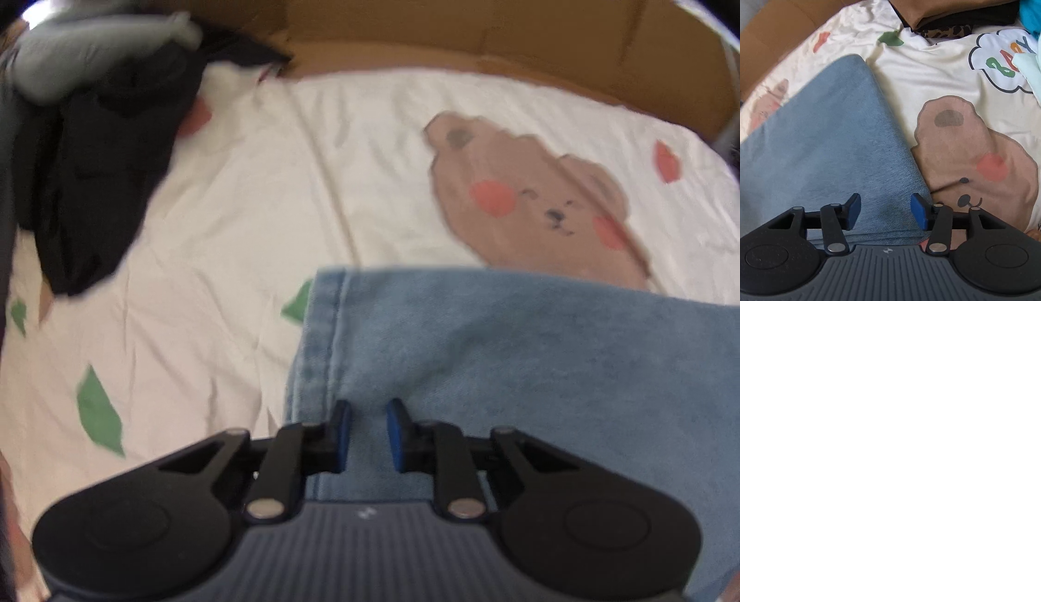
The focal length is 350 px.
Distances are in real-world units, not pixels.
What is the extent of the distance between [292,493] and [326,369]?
0.289 ft

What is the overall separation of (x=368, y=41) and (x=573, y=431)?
0.515 meters

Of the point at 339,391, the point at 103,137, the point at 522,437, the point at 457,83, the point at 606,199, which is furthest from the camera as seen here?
the point at 457,83

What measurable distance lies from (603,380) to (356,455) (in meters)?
0.150

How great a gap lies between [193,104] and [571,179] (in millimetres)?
348

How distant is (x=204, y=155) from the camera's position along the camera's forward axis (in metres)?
0.258

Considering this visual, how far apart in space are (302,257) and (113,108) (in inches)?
9.04

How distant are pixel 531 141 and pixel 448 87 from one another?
0.341 ft

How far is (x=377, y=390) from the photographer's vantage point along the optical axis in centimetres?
14.9

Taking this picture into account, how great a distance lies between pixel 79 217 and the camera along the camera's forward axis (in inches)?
8.66

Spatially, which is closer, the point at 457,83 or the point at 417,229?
the point at 417,229

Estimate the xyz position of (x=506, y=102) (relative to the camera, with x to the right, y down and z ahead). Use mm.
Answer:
(144, -231, 286)

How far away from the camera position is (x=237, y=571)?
1.62 inches

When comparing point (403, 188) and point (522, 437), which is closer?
point (522, 437)

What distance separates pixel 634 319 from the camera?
17.6 centimetres

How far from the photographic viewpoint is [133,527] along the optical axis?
0.044 m

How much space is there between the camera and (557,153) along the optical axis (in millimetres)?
263

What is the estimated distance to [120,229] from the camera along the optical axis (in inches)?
9.17

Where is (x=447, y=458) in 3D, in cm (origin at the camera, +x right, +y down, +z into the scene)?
(1.9, 3.2, 7.9)

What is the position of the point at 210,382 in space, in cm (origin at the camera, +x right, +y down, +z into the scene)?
(-10.0, 3.7, 20.4)

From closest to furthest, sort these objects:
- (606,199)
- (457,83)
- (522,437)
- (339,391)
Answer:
(522,437) < (339,391) < (606,199) < (457,83)

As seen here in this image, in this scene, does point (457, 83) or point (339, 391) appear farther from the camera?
point (457, 83)

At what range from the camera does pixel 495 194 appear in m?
0.249
